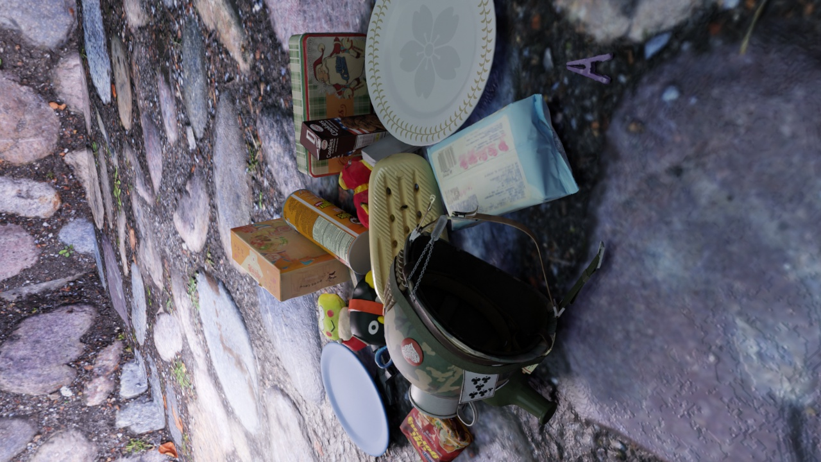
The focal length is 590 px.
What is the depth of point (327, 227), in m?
0.954
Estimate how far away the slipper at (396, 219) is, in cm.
80.0
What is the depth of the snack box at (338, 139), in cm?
81.9
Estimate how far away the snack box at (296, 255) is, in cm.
106.4
